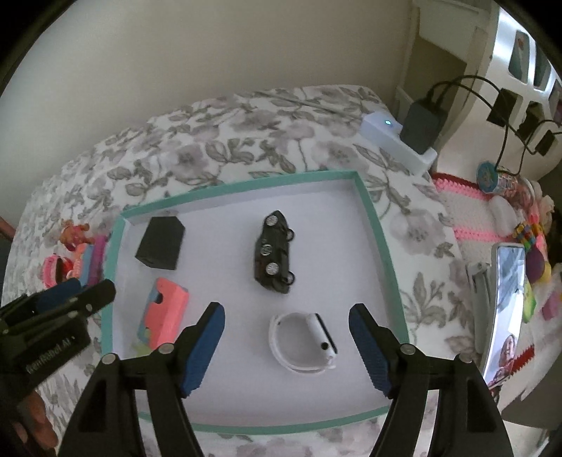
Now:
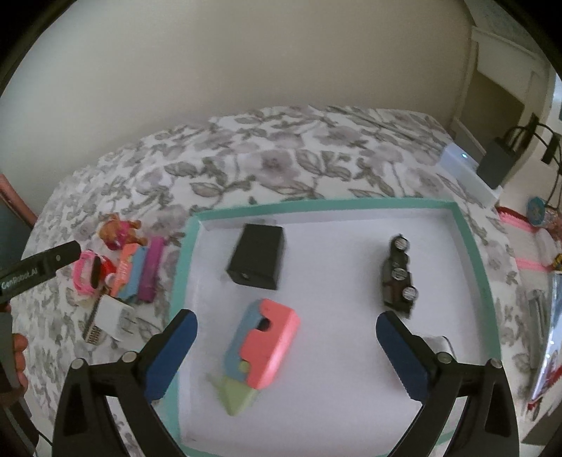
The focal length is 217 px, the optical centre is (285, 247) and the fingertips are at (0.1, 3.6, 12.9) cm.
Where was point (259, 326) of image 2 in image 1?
[157, 300]
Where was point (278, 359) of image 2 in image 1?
[169, 325]
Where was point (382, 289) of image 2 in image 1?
[254, 264]
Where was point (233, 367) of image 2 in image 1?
[142, 334]
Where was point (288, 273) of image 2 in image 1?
[186, 255]
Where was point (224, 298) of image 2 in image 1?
[142, 280]
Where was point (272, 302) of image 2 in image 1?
[165, 280]
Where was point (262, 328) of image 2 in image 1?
[158, 301]
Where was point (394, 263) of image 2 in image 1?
[263, 240]
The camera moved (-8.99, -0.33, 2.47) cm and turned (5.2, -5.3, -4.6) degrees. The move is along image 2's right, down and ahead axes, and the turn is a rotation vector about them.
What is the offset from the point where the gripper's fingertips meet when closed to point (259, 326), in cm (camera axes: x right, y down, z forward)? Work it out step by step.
Same point in image 1: (157, 300)
Lens distortion: too large to triangulate
Depth ~ 15.7 cm
Right of the camera ~ -1.9 cm
Down from the camera ~ 6.0 cm
Offset = (right, down, depth) - fingertips = (-1.9, 6.0, 15.7) - (0.1, 3.6, 12.9) = (-2.0, 2.4, 2.8) cm
Is that point where the fingertips would close? no
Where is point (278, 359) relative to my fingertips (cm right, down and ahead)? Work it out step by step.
Same point in image 1: (169, 325)
Lens distortion: too large to triangulate
Depth ~ 14.4 cm
Right of the camera ~ -0.5 cm
Down from the camera ~ 8.1 cm
Offset = (right, down, depth) - fingertips = (-0.5, 8.1, 14.4) - (0.1, 3.6, 12.9) = (-0.6, 4.5, 1.5) cm
Is that point where the fingertips would close? no
